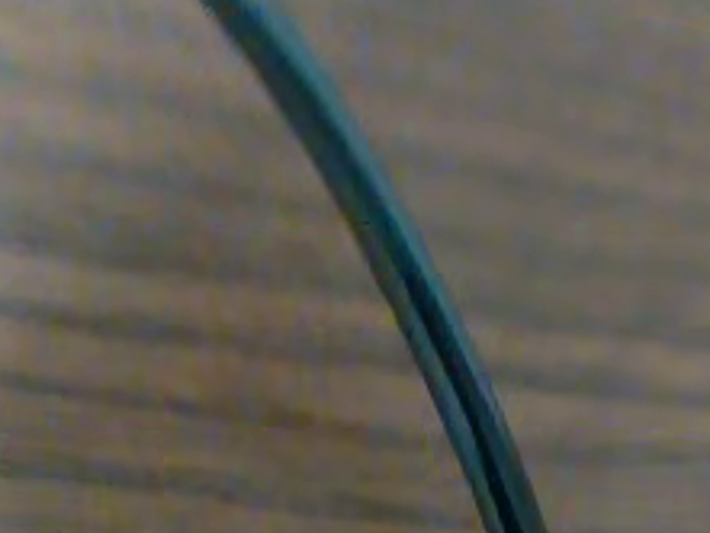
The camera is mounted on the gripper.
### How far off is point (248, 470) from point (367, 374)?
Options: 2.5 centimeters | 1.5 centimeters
1.5 centimeters

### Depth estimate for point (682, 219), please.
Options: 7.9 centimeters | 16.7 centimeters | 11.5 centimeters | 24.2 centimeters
11.5 centimeters

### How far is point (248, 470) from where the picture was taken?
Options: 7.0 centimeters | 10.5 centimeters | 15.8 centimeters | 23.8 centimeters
10.5 centimeters

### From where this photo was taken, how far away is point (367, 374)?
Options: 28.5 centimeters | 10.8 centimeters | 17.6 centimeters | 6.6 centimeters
10.8 centimeters

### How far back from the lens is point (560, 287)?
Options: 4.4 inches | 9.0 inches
4.4 inches

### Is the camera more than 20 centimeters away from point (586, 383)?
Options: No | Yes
No

